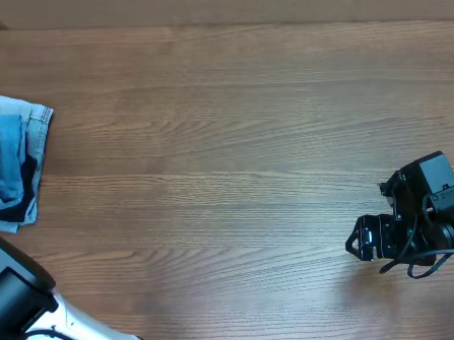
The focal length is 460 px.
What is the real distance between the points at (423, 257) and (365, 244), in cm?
9.3
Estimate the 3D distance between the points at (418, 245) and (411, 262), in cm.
6.1
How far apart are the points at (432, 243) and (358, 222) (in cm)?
11.8
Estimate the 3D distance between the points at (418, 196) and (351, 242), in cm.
15.7
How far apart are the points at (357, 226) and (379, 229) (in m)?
0.042
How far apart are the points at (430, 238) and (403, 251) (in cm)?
6.1
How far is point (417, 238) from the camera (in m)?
0.634
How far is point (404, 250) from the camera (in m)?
0.660
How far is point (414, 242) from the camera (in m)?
0.637
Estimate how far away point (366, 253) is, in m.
0.675
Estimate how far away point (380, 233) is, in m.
0.663
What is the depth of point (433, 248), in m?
0.623
